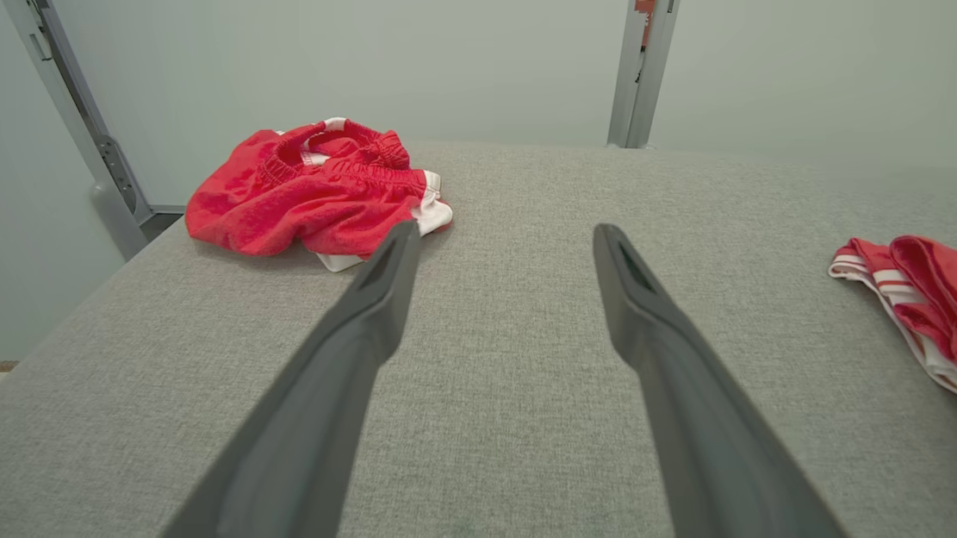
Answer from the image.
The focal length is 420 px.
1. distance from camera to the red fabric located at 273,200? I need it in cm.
27.4 centimeters
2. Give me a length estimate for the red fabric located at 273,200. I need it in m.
0.177 meters
